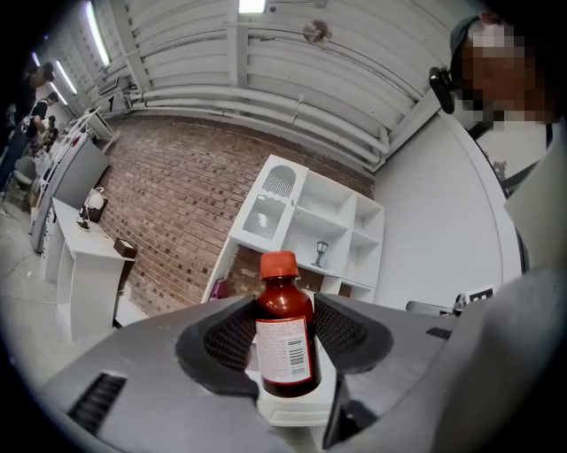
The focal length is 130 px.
Euclidean the bottle @ <285, 341>–the surface at <204, 160> (cm): 153.5
line length the surface at <266, 228> to the surface at <346, 160> (cm): 136.1
true distance the surface at <216, 130> to the surface at <307, 170> (cm): 127.9
farther one between the bottle @ <285, 341> and the surface at <216, 130>: surface at <216, 130>
depth of the surface at <301, 320> (cm): 9.4
the surface at <307, 170> depth (cm): 90.6
the surface at <351, 249> camera range (cm): 106.3
